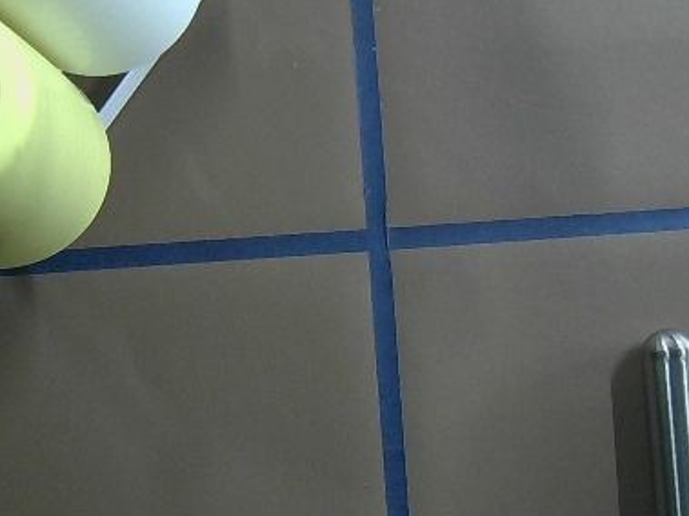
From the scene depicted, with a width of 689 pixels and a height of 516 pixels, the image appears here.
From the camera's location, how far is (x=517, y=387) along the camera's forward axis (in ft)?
1.210

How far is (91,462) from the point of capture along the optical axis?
379 mm

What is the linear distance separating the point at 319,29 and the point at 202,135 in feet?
0.226

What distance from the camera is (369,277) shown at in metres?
0.374

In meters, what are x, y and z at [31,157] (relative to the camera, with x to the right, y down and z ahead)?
(-0.085, -0.027, 0.243)

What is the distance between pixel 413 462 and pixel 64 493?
154 mm

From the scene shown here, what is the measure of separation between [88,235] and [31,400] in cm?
7.7

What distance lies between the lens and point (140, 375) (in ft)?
1.243

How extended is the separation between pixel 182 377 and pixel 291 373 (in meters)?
0.048

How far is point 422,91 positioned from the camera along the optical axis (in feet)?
1.234

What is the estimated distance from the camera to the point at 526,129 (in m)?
0.373

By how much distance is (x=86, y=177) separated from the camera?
0.287m

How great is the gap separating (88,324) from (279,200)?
0.099 m

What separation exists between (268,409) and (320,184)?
0.102 metres

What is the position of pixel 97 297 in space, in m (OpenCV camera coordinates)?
(-0.107, 0.017, 0.381)

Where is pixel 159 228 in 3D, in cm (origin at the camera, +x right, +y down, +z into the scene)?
(-8.1, -1.3, 38.1)

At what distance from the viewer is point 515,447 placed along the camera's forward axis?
36.8 cm

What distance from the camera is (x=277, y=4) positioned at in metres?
0.381
